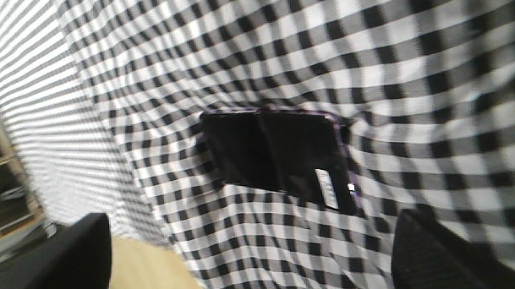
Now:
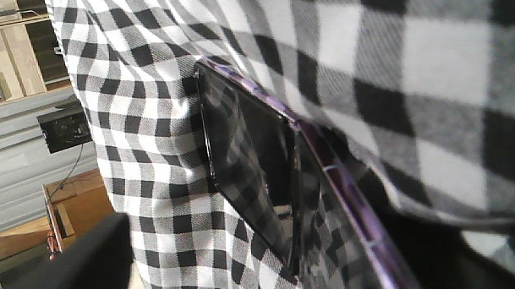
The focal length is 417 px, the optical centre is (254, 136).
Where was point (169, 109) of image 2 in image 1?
[184, 144]
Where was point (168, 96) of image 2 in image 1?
[183, 138]
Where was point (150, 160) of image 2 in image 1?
[177, 178]
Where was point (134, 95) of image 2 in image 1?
[162, 144]
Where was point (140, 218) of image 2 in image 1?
[178, 212]
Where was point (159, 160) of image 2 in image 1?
[182, 176]
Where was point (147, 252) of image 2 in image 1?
[185, 232]
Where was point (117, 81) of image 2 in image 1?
[150, 140]
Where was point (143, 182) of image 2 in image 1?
[175, 192]
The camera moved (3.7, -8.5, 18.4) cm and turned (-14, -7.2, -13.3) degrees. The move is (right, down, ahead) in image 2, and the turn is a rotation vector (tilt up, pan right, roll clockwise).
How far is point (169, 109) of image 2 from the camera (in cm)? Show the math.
Match in image 1: (184, 144)
Lens distortion: small
With the camera's turn undone = (184, 144) rotated by (14, 7.2, 13.3) degrees = (248, 31)
Parallax in x = 248 - 169 = 79 px
Pixels from centre = 248 - 254 = -6 px
Depth = (focal length · move right - pixels from centre · move ahead) / parallax = (417 · 3.7 - (-6) · 18.4) / 79 = (1542.9 - (-110.4)) / 79 = 1653.3 / 79 = 20.9 cm
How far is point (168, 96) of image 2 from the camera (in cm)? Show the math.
Match in image 1: (183, 138)
Lens distortion: small
With the camera's turn undone = (183, 138) rotated by (14, 7.2, 13.3) degrees = (248, 25)
Parallax in x = 248 - 168 = 80 px
Pixels from centre = 248 - 254 = -6 px
Depth = (focal length · move right - pixels from centre · move ahead) / parallax = (417 · 3.7 - (-6) · 18.4) / 80 = (1542.9 - (-110.4)) / 80 = 1653.3 / 80 = 20.7 cm
